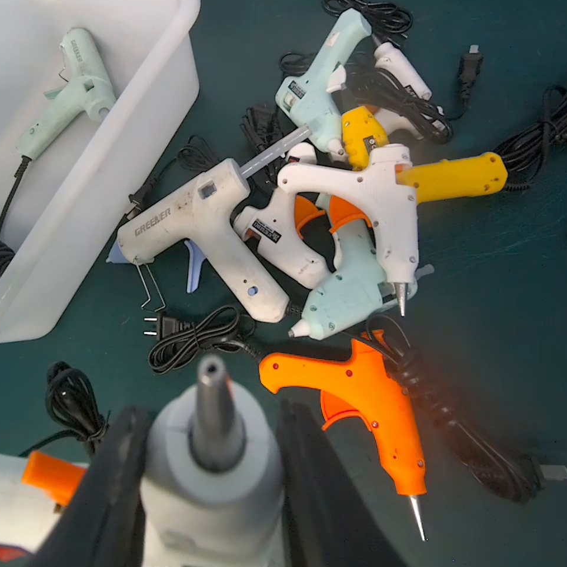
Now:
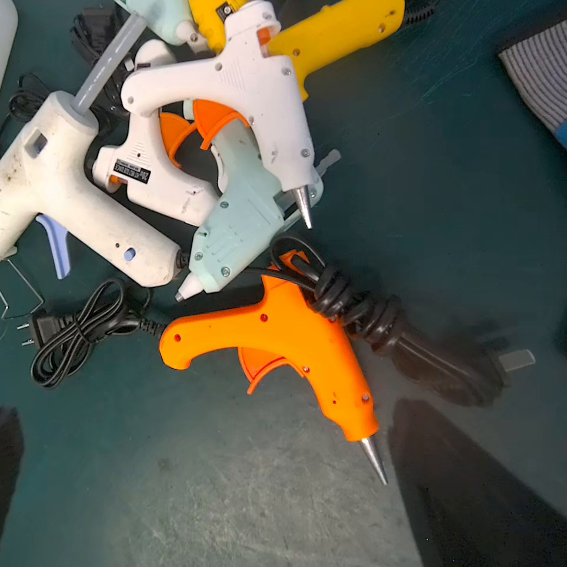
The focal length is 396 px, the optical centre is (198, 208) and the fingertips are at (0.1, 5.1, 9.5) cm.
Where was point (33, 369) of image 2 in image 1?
[150, 354]
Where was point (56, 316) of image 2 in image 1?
[177, 320]
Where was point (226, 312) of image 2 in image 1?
[317, 360]
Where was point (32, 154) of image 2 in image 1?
[201, 196]
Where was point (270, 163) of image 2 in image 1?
[384, 259]
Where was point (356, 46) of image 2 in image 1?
[461, 193]
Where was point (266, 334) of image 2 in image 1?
[347, 386]
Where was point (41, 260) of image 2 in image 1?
[172, 273]
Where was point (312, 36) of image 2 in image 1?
[429, 177]
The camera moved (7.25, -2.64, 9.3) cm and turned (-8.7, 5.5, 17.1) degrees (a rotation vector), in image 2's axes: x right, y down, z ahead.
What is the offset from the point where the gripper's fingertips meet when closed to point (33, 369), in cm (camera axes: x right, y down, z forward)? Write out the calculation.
In image 1: (150, 354)
Lens distortion: small
With the camera's turn undone = (150, 354) rotated by (8.7, -5.5, -17.1) degrees = (150, 304)
Disparity in x = 150 − 33 = 117 px
Pixels from centre = 150 − 198 = -48 px
Depth = (focal length × move right − pixels from centre × move ahead) ÷ disparity = (396 × 7.25 − (-48) × 9.3) ÷ 117 = (2871 − (-446.4)) ÷ 117 = 3317.4 ÷ 117 = 28.4 cm
Right of the camera ≈ -11.9 cm
Down from the camera ≈ 10.8 cm
Offset = (right, down, depth) − fingertips = (-11.9, 10.8, 28.4) − (0.1, 5.1, 9.5) = (-12.0, 5.7, 18.9) cm
Between the fingers? no
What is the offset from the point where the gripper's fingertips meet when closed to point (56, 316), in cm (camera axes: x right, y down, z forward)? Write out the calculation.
In image 1: (177, 320)
Lens distortion: small
With the camera's turn undone = (177, 320) rotated by (8.7, -5.5, -17.1) degrees = (165, 265)
Disparity in x = 165 − 56 = 109 px
Pixels from centre = 165 − 198 = -33 px
Depth = (focal length × move right − pixels from centre × move ahead) ÷ disparity = (396 × 7.25 − (-33) × 9.3) ÷ 109 = (2871 − (-306.9)) ÷ 109 = 3177.9 ÷ 109 = 29.2 cm
Right of the camera ≈ -10.5 cm
Down from the camera ≈ 7.5 cm
Offset = (right, down, depth) − fingertips = (-10.5, 7.5, 29.2) − (0.1, 5.1, 9.5) = (-10.6, 2.4, 19.7) cm
Between the fingers? no
